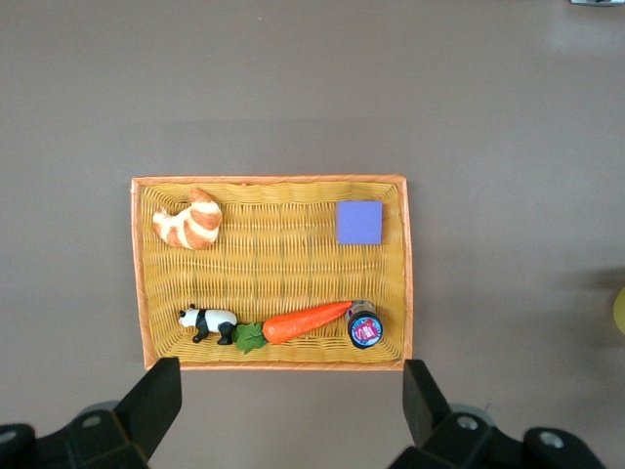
the purple block at (358,219) lateral position vs fingertips: Right 0.071 m
remaining TCP advance to the basket at (276,261): 0.438 m
wrist cam up-down from the gripper's centerline to the purple block at (358,219): Up 0.057 m
the basket at (276,261) lateral side relative to the gripper: Left
